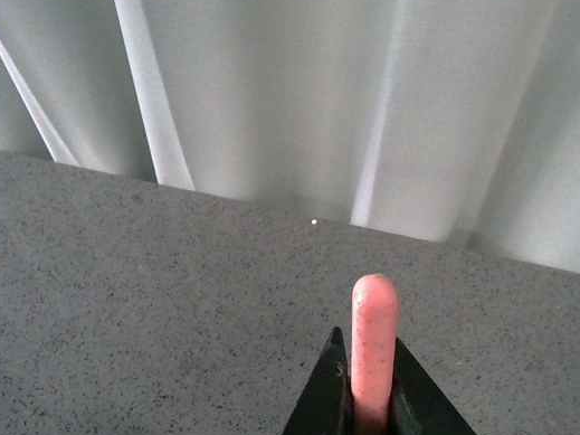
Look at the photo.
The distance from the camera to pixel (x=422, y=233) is 15.6 inches.
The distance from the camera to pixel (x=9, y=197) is 17.6 inches.
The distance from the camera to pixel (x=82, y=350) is 12.8 inches.
